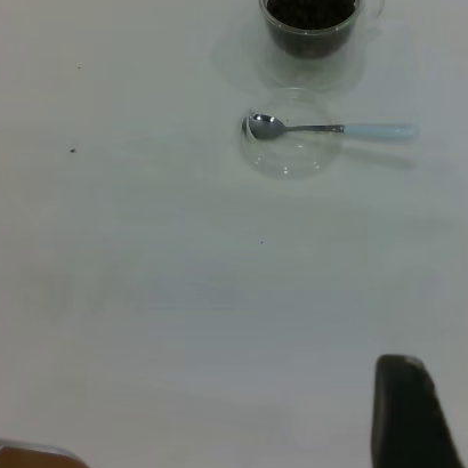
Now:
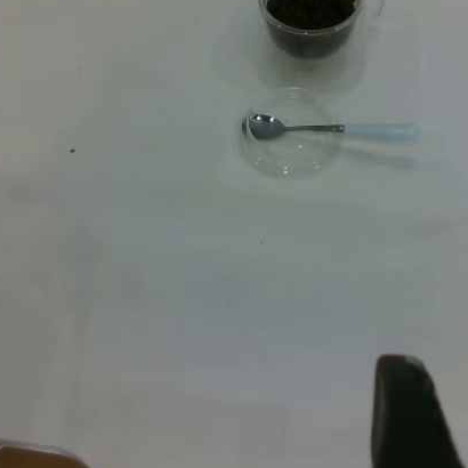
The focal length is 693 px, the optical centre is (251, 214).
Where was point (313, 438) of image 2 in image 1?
[313, 439]
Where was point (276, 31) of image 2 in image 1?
[276, 31]
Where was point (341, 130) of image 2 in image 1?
[342, 130]
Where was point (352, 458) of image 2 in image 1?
[352, 458]
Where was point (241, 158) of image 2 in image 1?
[241, 158]
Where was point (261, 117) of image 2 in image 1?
[262, 117]
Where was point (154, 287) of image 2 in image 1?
[154, 287]
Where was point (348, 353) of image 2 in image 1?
[348, 353]
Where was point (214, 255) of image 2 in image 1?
[214, 255]
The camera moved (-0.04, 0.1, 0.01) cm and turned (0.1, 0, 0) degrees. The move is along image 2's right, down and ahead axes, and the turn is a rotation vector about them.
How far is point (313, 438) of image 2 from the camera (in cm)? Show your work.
Same point in image 1: (313, 439)
Lens distortion: small
Without the rotation = (313, 439) rotated by (-0.1, 0, 0) degrees = (313, 440)
Disparity in y = 440 - 438 = 2 px, too small to triangulate
Estimated depth ≈ 46.2 cm
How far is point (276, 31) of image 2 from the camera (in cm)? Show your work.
Same point in image 1: (276, 31)
Lens distortion: small
Without the rotation = (276, 31) rotated by (-0.1, 0, 0) degrees = (276, 32)
Disparity in y = 32 - 31 = 1 px, too small to triangulate
Estimated depth ≈ 57.3 cm
